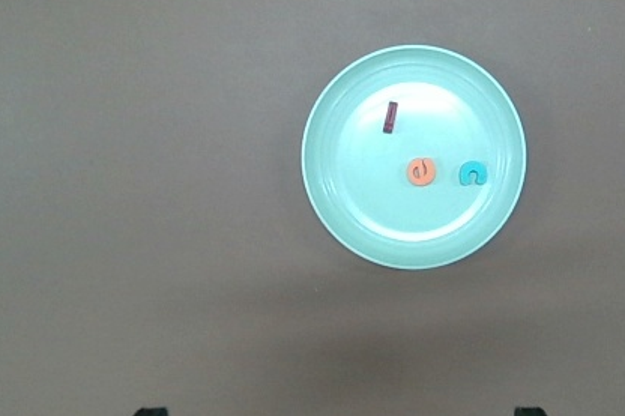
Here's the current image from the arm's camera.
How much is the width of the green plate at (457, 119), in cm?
19.5
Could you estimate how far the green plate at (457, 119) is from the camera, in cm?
52.8
